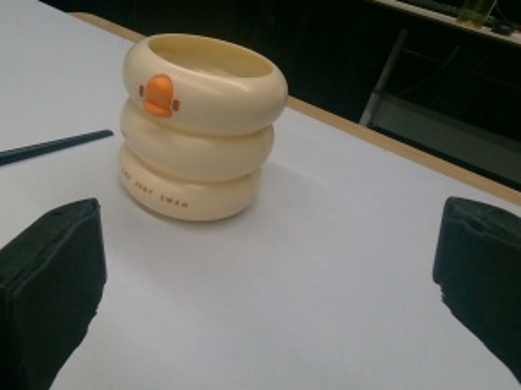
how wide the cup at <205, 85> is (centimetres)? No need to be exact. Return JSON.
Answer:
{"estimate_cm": 10}
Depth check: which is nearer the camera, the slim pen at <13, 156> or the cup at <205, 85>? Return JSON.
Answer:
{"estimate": "cup"}
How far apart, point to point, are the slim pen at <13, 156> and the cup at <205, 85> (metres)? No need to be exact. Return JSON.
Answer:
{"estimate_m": 0.16}
